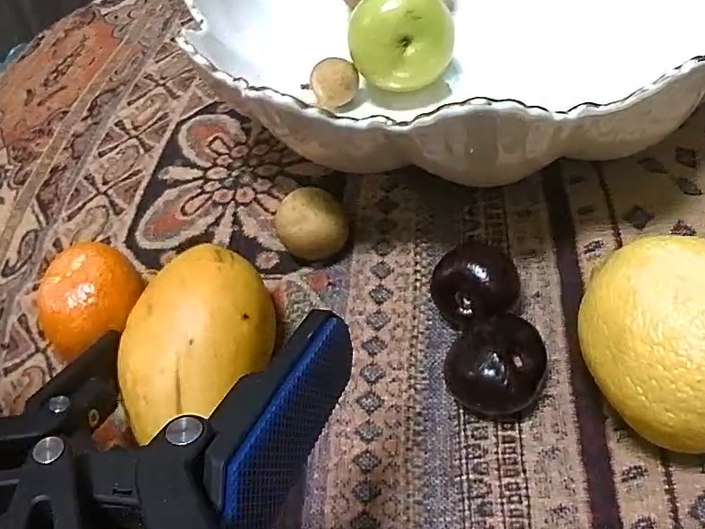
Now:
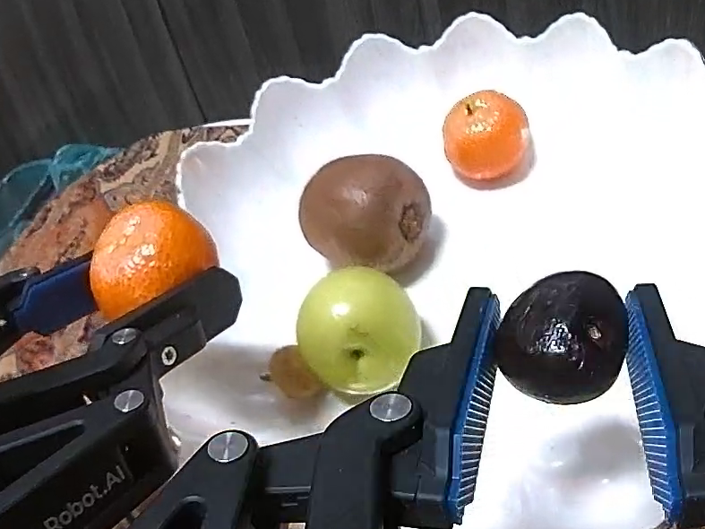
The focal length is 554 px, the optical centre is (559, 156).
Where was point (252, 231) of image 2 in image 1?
[283, 0]
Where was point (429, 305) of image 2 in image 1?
hidden
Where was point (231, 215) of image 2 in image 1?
out of view
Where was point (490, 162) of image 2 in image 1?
out of view
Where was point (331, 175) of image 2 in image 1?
out of view
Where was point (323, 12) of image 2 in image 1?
out of view
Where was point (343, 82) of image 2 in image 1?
out of view
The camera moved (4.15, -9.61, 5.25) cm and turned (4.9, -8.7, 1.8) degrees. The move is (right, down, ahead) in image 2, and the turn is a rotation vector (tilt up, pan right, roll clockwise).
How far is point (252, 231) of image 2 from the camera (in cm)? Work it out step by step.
In image 1: (283, 0)
Lens distortion: too large to triangulate
Depth ≈ 24.1 cm
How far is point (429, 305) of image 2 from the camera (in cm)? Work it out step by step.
In image 1: hidden, so can't triangulate
Depth ≈ 23.5 cm
